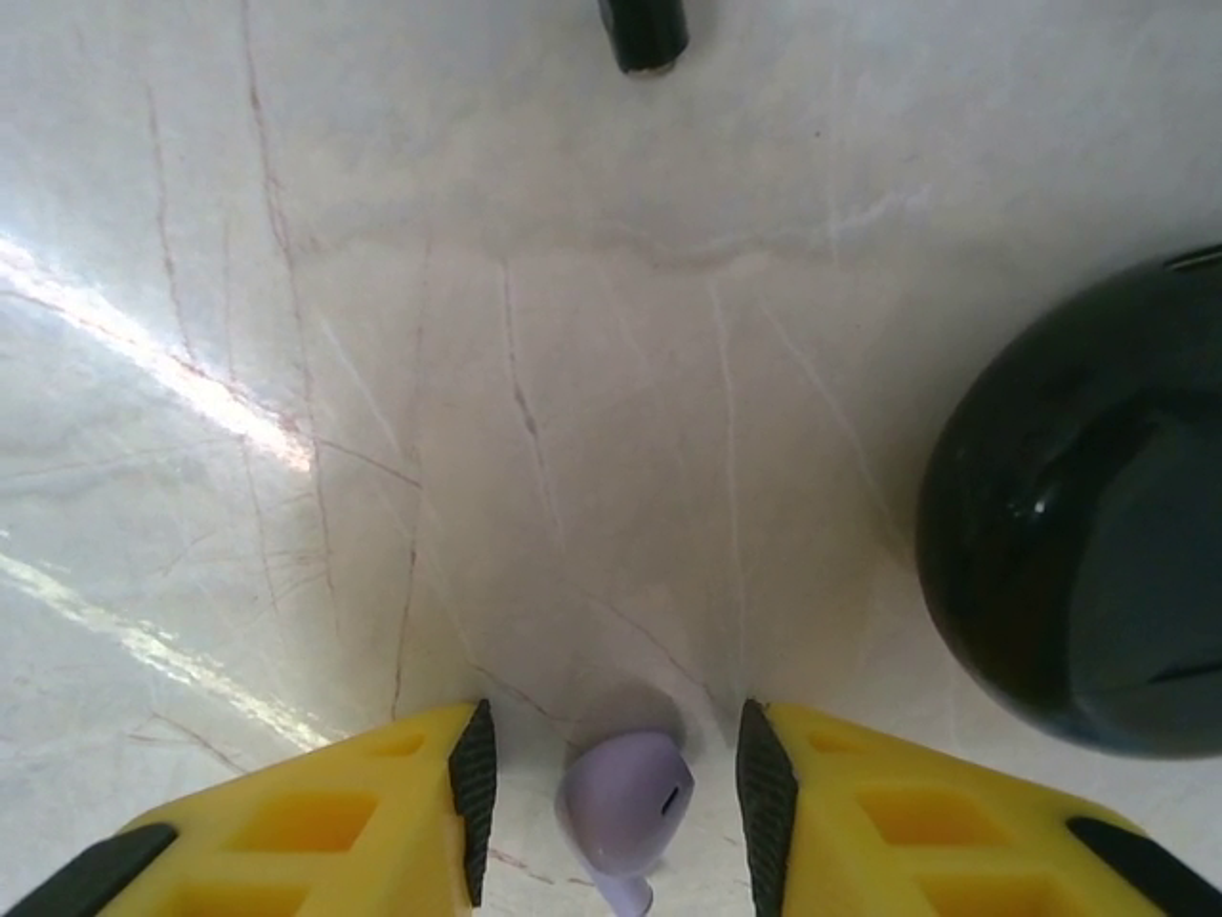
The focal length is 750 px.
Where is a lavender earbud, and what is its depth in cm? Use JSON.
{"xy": [631, 803], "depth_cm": 9.0}
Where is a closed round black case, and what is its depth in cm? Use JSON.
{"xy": [1089, 554], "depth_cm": 6.1}
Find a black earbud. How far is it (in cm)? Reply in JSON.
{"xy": [644, 29], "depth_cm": 5.4}
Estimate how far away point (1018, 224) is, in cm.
6.7
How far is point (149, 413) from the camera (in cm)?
7.2
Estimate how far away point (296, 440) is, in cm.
7.4
